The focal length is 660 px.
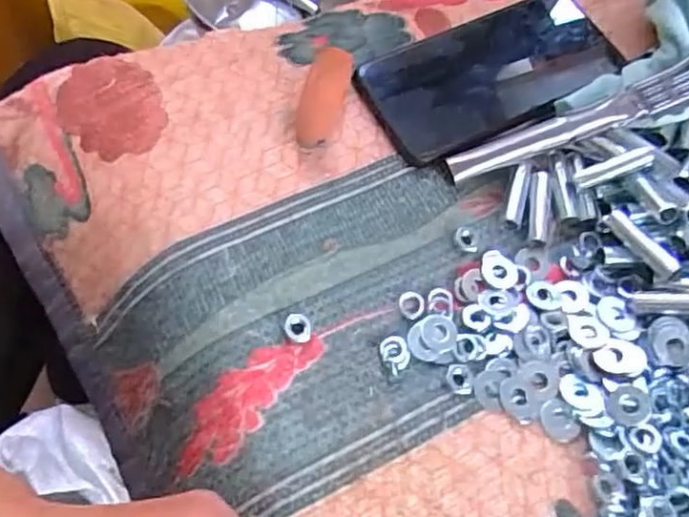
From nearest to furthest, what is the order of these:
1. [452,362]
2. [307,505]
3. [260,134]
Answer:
[307,505] < [452,362] < [260,134]

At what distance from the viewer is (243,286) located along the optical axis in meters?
0.338

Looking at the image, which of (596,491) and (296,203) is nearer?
(596,491)

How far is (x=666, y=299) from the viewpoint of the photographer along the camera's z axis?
34.5 cm

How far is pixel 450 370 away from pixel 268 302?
9.5 cm

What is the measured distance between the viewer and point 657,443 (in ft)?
1.055

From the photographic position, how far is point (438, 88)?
385 mm

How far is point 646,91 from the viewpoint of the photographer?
36.9 centimetres

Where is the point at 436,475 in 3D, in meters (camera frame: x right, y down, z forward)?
(0.040, 0.095, 0.315)

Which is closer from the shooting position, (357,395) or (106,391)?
(357,395)

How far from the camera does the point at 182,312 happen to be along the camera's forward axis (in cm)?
33.4

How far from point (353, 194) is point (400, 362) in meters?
0.095

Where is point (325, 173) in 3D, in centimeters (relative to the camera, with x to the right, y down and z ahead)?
(-1.1, -4.9, 37.0)

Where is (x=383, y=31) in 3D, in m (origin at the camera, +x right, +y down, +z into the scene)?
(0.025, -0.152, 0.425)

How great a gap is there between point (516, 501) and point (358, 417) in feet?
0.257

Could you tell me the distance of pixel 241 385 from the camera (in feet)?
1.044

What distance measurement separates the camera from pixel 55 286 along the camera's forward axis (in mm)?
378

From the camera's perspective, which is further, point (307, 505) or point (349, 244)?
point (349, 244)

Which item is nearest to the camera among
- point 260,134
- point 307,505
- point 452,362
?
point 307,505

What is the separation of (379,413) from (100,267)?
0.559 feet

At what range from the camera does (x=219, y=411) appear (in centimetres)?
31.8

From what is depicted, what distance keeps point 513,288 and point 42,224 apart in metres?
0.267

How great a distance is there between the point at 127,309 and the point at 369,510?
15.7 centimetres
